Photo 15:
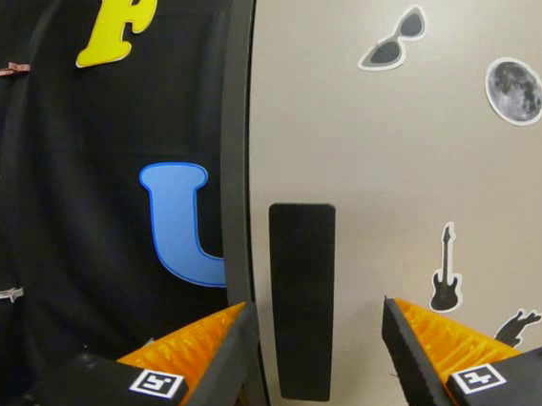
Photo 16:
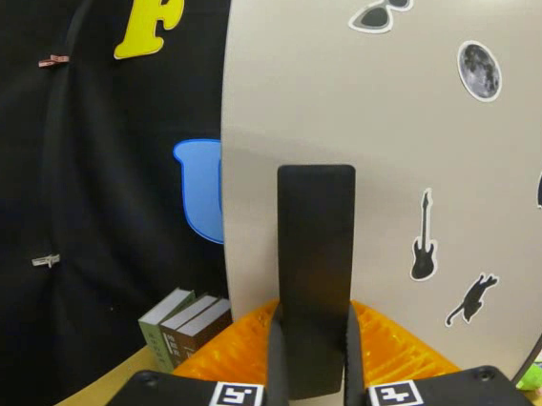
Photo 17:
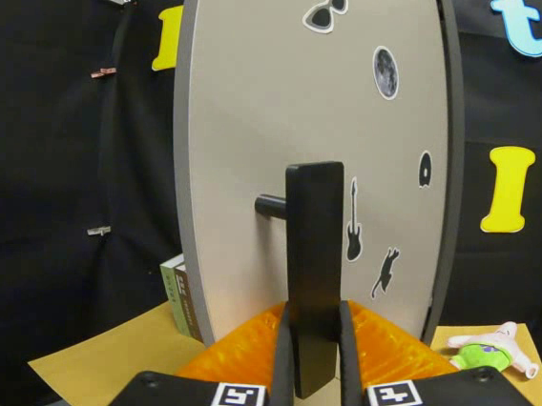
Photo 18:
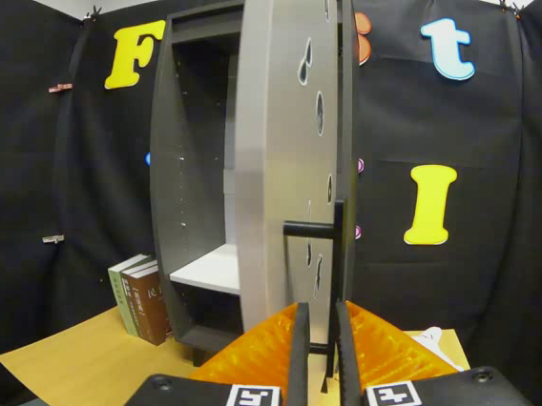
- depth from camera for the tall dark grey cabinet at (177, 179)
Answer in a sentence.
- The tall dark grey cabinet at (177, 179) is at a depth of 25.4 in.
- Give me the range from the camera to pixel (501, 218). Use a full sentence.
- The distance from the camera to pixel (501, 218) comes out to 34.9 in.
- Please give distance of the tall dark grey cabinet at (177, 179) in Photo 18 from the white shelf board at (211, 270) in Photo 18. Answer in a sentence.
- In the real scene, the tall dark grey cabinet at (177, 179) in Photo 18 and the white shelf board at (211, 270) in Photo 18 are separated by 9.1 in, point to point.
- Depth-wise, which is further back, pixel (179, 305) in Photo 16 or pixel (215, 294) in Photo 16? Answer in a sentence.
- Out of pixel (179, 305) in Photo 16 and pixel (215, 294) in Photo 16, the one further from the camera is pixel (215, 294) in Photo 16.
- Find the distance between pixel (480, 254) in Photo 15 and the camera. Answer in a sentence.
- The camera sees pixel (480, 254) in Photo 15 at a depth of 5.5 in.
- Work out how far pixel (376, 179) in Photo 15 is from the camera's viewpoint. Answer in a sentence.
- Measured from the camera, pixel (376, 179) in Photo 15 is 5.8 in away.
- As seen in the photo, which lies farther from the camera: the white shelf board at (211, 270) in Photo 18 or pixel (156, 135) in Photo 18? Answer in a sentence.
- Between the white shelf board at (211, 270) in Photo 18 and pixel (156, 135) in Photo 18, the one lying at greater depth is the white shelf board at (211, 270) in Photo 18.
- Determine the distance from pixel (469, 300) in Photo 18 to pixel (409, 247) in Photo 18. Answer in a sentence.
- The 3D distance between pixel (469, 300) in Photo 18 and pixel (409, 247) in Photo 18 comes to 14.9 in.
